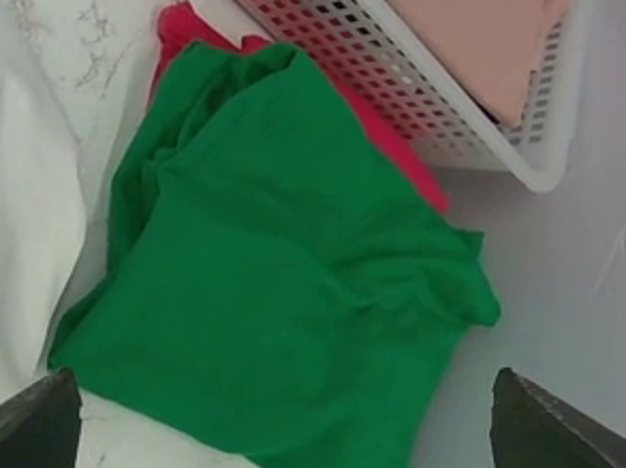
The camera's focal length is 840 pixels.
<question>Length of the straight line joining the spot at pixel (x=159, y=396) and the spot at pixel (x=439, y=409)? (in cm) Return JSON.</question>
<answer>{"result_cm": 21.5}</answer>
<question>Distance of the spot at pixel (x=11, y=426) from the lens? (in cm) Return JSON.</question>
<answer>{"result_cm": 11.3}</answer>
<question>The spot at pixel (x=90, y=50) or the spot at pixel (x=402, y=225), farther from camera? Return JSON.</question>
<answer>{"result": "spot at pixel (x=402, y=225)"}</answer>
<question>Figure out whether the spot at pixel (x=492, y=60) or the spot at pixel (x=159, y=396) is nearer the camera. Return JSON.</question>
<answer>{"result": "spot at pixel (x=159, y=396)"}</answer>
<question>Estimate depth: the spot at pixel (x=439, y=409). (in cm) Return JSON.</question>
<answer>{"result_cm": 53.1}</answer>
